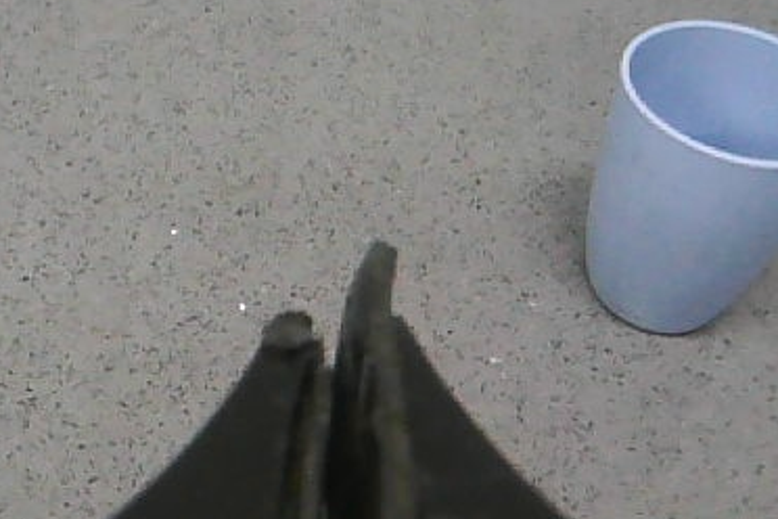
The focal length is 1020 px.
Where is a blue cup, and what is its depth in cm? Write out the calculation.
Pixel: (730, 126)
Endpoints: (684, 332), (753, 30)
Apparent size = sqrt((753 - 684)^2 + (332 - 30)^2) = 310 px
Physical size ≈ 11.7 cm
Depth = focal length * physical size / apparent size = 1020 * 11.7 / 310 = 38.5 cm
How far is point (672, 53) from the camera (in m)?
0.38
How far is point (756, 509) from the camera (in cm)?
35.0
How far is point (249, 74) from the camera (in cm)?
50.5
